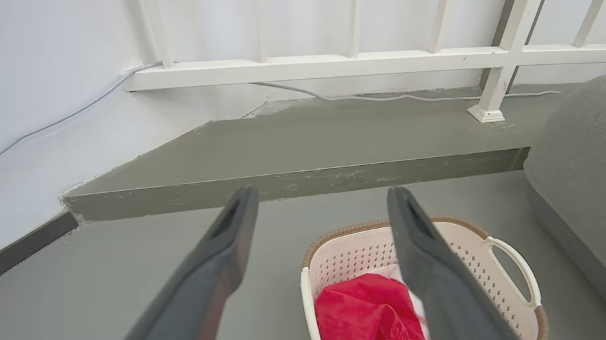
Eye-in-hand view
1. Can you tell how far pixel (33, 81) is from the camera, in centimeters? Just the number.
52.6
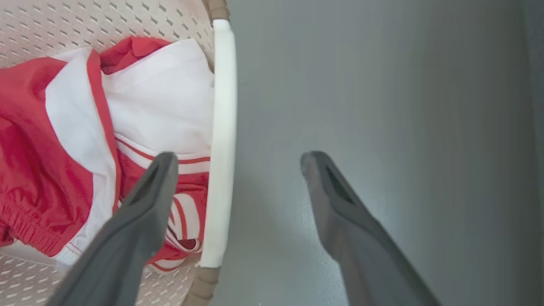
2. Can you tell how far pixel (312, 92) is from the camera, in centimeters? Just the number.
27.4
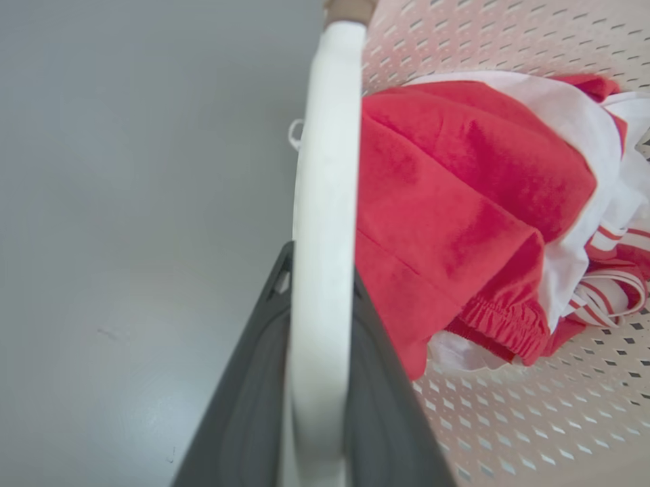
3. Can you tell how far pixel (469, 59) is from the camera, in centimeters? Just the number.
17.6
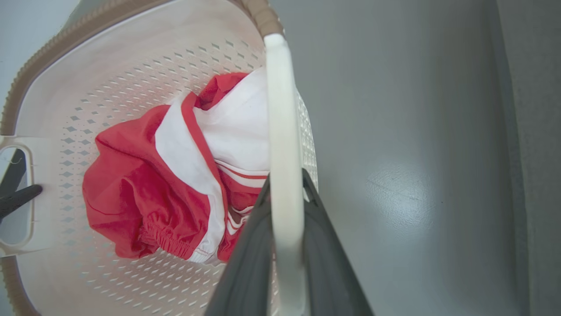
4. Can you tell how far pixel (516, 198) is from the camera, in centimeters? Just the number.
18.5
